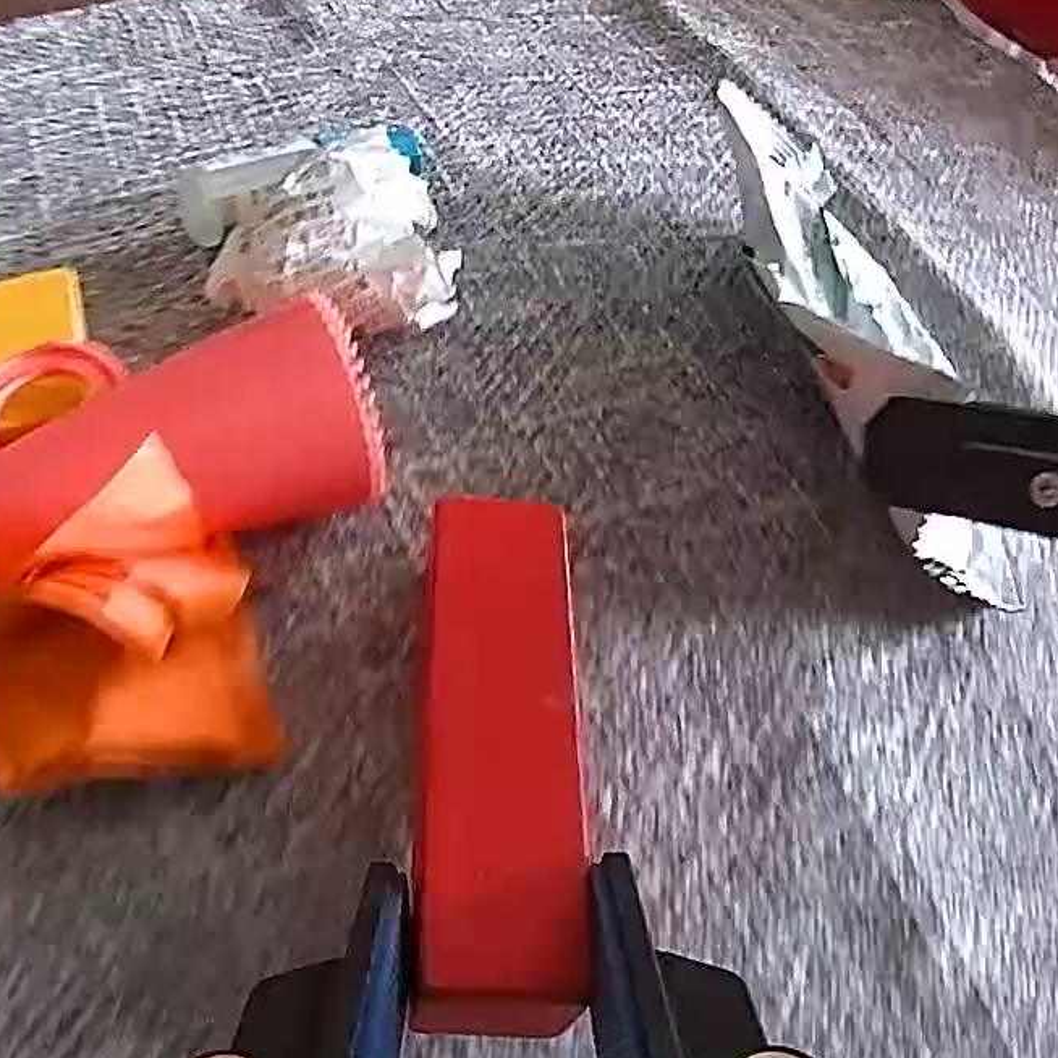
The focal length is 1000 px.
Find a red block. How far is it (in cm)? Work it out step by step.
Pixel: (500, 732)
Opposite edges: (413, 767), (583, 767)
Size in pixels = 583 - 413 = 170 px
Physical size ≈ 2.1 cm
Depth = focal length * physical size / size in pixels = 1000 * 2.1 / 170 = 12.4 cm
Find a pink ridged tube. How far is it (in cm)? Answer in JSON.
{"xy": [258, 416], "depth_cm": 13.7}
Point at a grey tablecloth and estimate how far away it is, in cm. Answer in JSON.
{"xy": [824, 829], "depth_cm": 15.3}
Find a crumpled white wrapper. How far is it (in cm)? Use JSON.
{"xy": [338, 246], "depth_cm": 17.0}
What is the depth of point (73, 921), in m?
0.126
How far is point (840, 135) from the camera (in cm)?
27.9
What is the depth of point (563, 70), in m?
0.267
